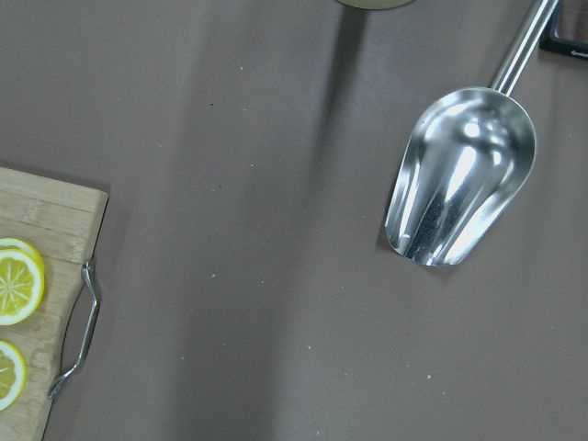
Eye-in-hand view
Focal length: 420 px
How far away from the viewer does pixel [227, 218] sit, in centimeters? Approximately 37.8 centimeters.
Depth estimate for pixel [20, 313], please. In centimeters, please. Maybe 33.9 centimeters.
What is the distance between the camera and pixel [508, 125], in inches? Depth: 13.5 inches.
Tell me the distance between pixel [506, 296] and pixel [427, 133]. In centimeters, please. Close to 15.6 centimeters.
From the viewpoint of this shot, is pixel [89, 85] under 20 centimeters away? No
